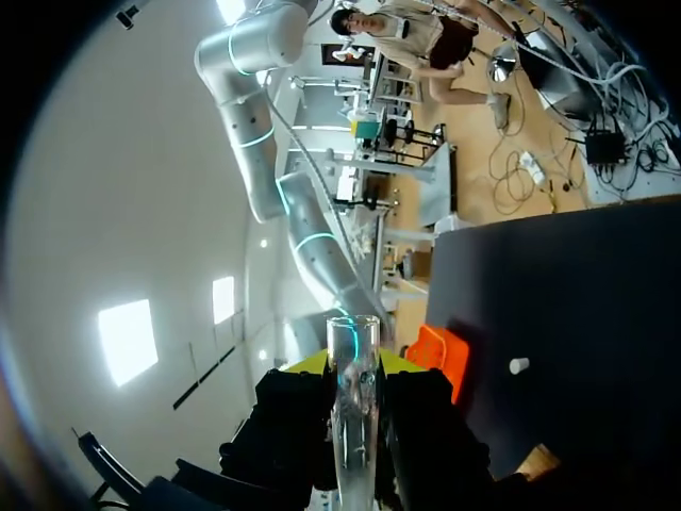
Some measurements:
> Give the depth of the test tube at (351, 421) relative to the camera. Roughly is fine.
0.10 m from the camera.
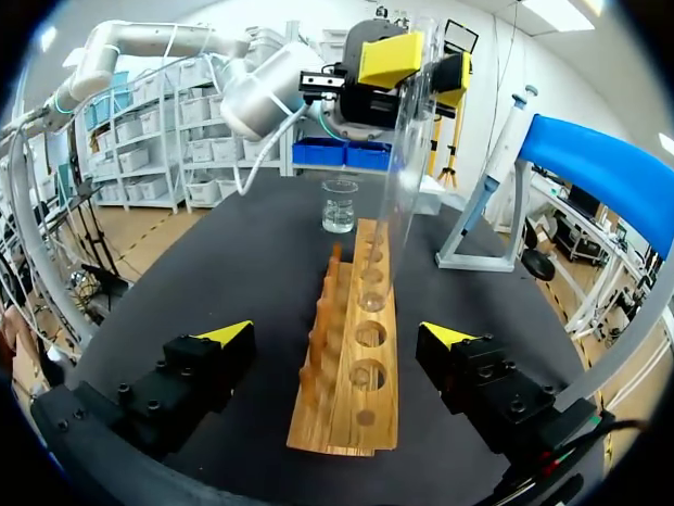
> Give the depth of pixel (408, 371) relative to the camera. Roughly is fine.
0.20 m from the camera.
